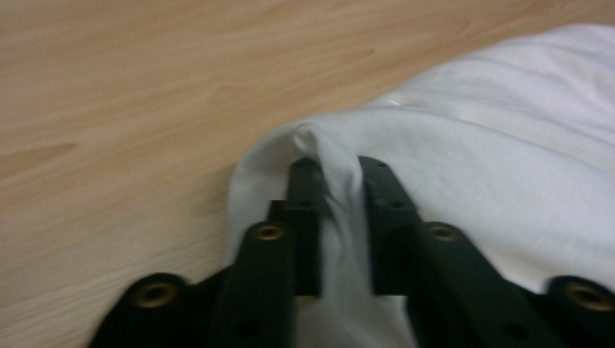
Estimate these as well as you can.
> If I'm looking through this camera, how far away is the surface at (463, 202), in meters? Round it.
0.13 meters
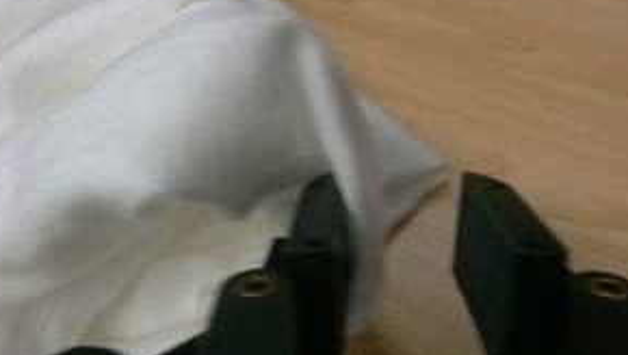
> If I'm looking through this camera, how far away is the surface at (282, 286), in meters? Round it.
0.07 meters
